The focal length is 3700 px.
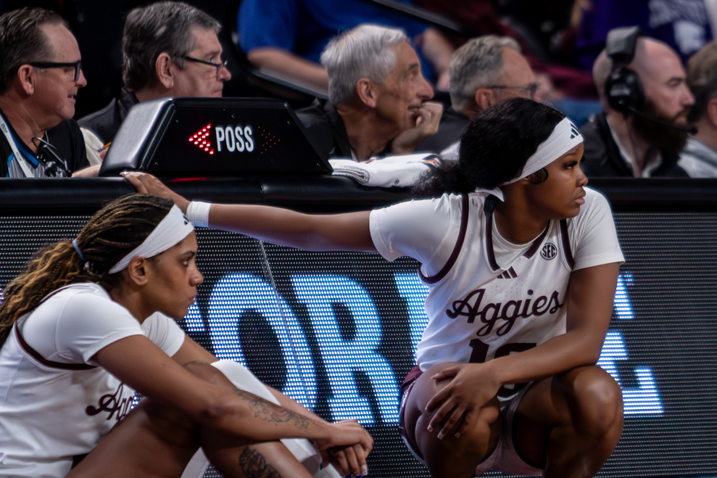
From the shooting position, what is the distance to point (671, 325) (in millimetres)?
10937

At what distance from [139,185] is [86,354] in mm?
1111

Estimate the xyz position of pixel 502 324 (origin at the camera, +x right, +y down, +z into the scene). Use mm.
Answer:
(387, 229, 9901)

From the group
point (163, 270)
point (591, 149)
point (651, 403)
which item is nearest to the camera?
point (163, 270)

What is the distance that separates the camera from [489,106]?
39.7 feet

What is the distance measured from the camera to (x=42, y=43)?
36.2ft

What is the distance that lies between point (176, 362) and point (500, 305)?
1132mm

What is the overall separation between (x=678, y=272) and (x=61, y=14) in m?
3.36

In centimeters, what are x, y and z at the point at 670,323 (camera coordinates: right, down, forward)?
(92, 25, 1094)

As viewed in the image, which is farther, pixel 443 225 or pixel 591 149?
pixel 591 149

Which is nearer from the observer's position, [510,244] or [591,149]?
[510,244]

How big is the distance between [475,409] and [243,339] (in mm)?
895

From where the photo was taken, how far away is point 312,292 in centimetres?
1037

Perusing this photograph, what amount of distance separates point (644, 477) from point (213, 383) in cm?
220

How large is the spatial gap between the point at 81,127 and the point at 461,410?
3.06m

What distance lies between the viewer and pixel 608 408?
9.61 metres

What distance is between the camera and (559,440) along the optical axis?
9664 mm

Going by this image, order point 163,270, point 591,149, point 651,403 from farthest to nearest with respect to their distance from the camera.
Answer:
point 591,149 > point 651,403 > point 163,270

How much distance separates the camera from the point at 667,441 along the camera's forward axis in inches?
422

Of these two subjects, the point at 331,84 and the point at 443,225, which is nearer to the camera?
the point at 443,225

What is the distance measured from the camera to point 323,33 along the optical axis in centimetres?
1498

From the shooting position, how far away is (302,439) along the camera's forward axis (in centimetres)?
918

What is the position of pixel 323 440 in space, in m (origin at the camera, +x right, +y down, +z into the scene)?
(-0.08, 0.49, 8.94)
